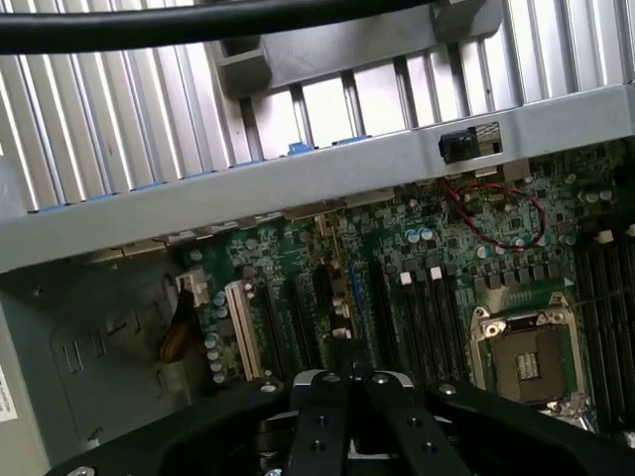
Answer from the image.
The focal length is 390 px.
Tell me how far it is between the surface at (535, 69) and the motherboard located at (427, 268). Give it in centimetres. About 16.6 centimetres.
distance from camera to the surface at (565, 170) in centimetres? About 26.8 centimetres.
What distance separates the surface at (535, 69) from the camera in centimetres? About 28.2 centimetres.
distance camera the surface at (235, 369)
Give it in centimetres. About 29.1 centimetres.
